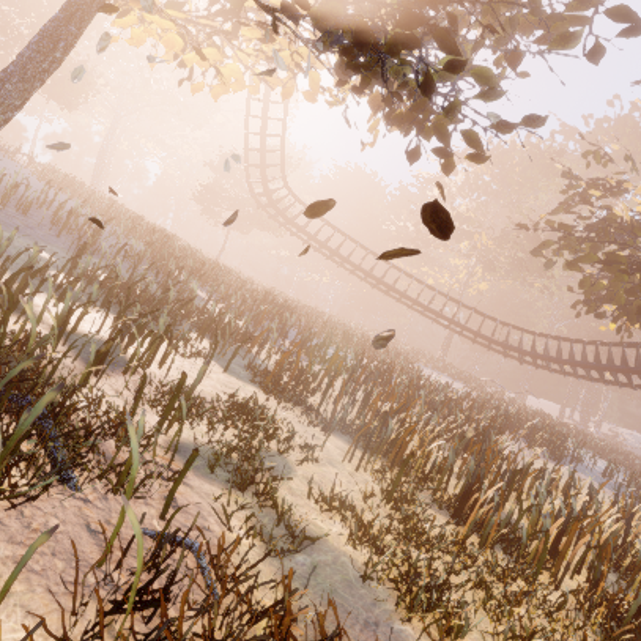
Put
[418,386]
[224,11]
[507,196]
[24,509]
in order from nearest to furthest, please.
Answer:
[24,509] → [224,11] → [418,386] → [507,196]

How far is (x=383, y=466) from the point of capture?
10.7 meters

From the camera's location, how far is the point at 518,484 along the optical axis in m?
14.0

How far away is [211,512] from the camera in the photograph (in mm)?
5681

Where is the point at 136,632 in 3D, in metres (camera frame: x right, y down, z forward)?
(-1.22, 2.02, 3.66)

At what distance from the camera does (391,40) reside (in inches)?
259

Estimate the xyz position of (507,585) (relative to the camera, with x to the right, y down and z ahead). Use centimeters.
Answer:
(249, 344, 724)

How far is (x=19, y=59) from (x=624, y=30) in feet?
27.4

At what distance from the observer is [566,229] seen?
17.4m

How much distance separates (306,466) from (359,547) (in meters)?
2.04

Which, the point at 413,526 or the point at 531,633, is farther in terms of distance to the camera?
the point at 413,526

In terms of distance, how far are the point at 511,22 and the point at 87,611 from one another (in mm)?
6983

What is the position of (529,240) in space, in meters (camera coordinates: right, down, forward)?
(19.85, -7.81, 46.99)

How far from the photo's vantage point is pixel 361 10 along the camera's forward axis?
21.8ft

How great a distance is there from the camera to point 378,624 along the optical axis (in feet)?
17.2

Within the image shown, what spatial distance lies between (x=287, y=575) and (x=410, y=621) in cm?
153

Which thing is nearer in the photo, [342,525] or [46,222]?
[342,525]

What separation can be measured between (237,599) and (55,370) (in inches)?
160

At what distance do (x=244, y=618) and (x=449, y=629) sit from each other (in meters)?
2.43

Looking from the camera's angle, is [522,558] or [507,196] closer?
[522,558]

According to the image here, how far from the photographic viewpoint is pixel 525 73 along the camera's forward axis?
367 inches

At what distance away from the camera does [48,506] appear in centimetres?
443

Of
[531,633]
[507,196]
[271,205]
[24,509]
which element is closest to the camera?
[24,509]
